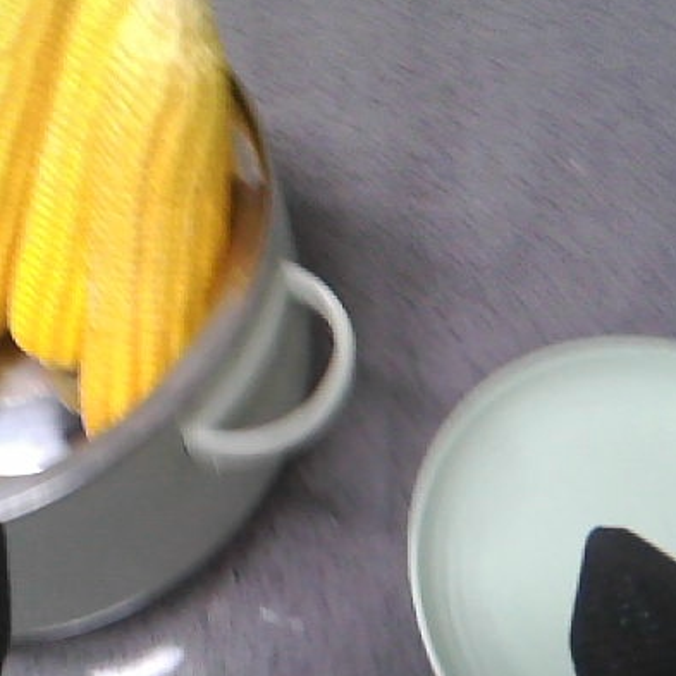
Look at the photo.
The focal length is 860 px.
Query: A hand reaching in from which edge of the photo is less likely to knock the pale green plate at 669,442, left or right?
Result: Left.
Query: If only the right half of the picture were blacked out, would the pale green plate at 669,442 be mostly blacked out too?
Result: Yes.
